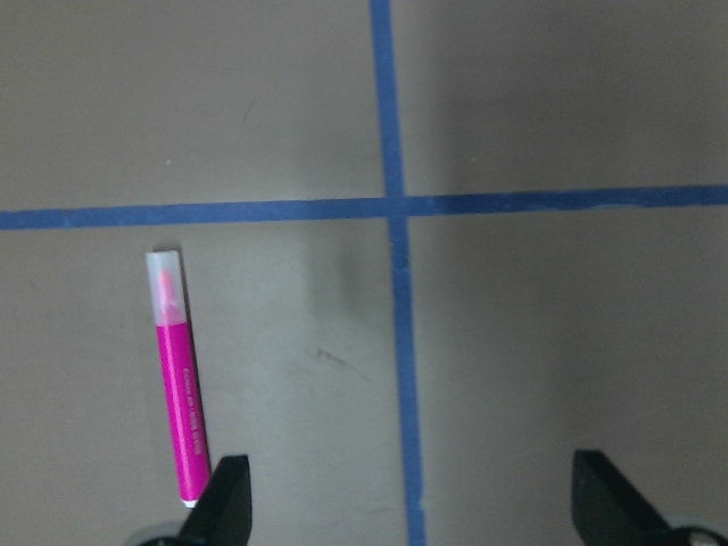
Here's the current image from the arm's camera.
| the pen at pixel (163, 264) lateral side vs the fingertips | left |
| Vertical fingertip aim correction toward the pen at pixel (163, 264) (wrist cam) | up |
| the pen at pixel (163, 264) range from camera | 0.265 metres |
